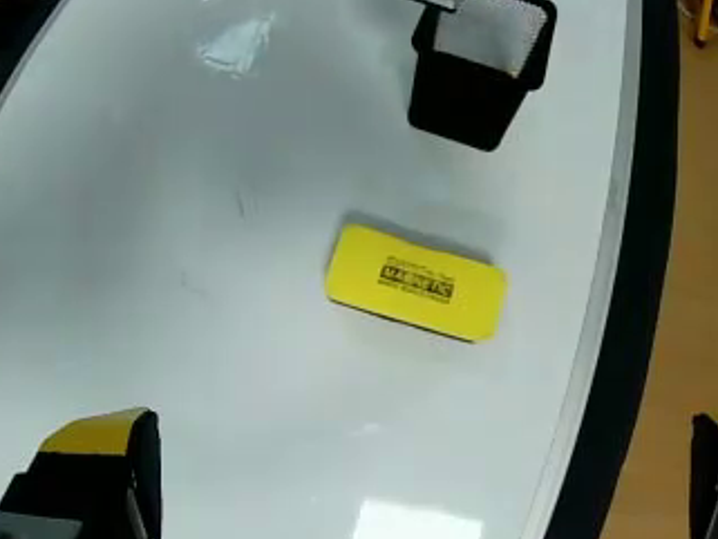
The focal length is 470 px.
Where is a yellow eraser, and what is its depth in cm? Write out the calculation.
Location: (381, 273)
Opposite edges: (331, 258), (500, 310)
Size in the image = √((500 - 331)² + (310 - 258)²) = 177 px
True size ≈ 11.0 cm
Depth = focal length × true size / size in the image = 470 × 11.0 / 177 = 29.2 cm
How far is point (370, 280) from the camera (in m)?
0.285
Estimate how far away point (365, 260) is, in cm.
28.9
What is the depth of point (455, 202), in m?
0.335
